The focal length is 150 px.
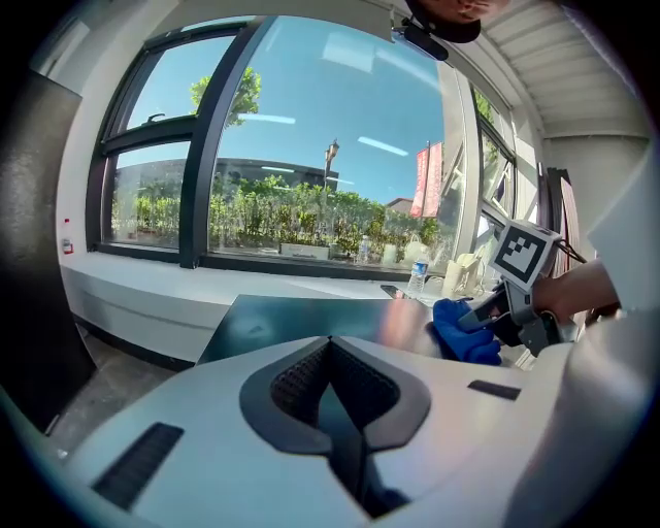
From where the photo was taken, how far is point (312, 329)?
21.8 cm

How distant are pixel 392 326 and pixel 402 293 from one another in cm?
47.6

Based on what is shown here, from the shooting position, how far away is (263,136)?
1.996 feet

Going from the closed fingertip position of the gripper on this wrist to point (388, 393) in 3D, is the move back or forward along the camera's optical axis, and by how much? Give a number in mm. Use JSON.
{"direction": "back", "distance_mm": 57}

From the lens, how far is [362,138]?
2.344ft

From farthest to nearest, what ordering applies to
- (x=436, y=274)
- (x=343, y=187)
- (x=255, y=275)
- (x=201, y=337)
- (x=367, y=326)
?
(x=436, y=274)
(x=343, y=187)
(x=255, y=275)
(x=201, y=337)
(x=367, y=326)

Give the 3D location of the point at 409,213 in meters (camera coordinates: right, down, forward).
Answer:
(0.511, -0.298, 0.890)

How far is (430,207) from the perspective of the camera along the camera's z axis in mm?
919

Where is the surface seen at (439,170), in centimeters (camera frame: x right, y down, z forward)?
(78.9, -64.5, 87.3)

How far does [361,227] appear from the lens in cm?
83.8

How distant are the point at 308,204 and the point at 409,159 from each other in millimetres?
703

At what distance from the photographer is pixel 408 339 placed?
0.22 meters

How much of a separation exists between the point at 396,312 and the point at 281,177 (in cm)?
74.1

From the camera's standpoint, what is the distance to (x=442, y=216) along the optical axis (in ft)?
3.15

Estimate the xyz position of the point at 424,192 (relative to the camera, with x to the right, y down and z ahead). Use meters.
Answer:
(0.629, -0.455, 0.880)

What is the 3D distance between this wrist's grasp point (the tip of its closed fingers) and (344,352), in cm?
2.4

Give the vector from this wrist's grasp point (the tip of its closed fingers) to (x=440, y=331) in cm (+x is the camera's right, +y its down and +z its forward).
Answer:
(19.0, 7.0, 11.6)

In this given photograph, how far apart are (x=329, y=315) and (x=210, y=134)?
84.9 centimetres

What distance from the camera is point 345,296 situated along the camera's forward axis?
23.06 inches

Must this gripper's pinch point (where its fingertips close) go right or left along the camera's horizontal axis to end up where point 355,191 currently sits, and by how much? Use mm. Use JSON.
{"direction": "right", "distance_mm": 135}

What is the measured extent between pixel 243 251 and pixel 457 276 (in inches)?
41.96

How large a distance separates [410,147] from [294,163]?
0.73 m

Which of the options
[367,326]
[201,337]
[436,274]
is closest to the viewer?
[367,326]

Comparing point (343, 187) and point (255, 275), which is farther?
point (343, 187)

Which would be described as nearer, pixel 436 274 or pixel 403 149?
pixel 403 149

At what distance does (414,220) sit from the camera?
2.977 ft
